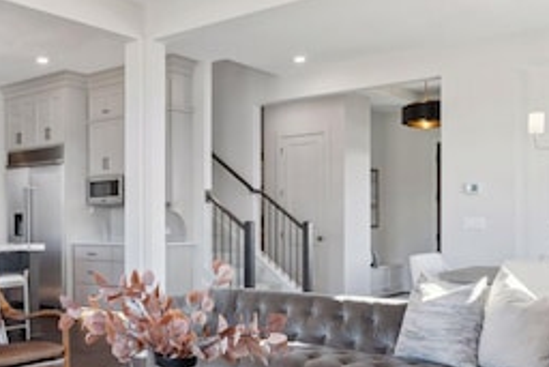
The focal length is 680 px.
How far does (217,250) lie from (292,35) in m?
2.73

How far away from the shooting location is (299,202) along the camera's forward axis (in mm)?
9102

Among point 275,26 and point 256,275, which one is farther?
point 256,275

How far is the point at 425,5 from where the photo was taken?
6105 mm

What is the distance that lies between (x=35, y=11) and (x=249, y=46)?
303 cm

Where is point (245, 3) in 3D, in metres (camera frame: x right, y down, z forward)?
(-0.22, -1.23, 4.75)

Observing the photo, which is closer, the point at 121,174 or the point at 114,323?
the point at 114,323

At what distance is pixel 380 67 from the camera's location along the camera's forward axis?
7.82m

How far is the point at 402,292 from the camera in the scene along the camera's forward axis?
10216mm

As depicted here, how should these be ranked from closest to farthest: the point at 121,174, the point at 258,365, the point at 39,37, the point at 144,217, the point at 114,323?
the point at 114,323
the point at 258,365
the point at 144,217
the point at 39,37
the point at 121,174

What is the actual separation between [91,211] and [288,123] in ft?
9.46

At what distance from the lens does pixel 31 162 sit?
8.16m

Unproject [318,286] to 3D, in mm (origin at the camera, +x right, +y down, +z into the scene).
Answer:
(508, 1321, 8904)

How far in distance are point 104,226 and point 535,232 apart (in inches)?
182

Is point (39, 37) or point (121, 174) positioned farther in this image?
point (121, 174)

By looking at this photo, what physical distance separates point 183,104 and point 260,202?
1.85 meters

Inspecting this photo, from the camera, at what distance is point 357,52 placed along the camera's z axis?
7.80 meters

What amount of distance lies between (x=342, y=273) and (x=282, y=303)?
4715 millimetres

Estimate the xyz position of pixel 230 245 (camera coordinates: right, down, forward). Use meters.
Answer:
(-0.56, 0.75, 8.18)

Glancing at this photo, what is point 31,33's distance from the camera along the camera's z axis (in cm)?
623

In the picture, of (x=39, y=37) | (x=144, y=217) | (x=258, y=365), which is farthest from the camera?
(x=39, y=37)

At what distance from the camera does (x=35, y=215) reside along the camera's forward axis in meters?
8.11

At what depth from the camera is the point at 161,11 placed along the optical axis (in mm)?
5250
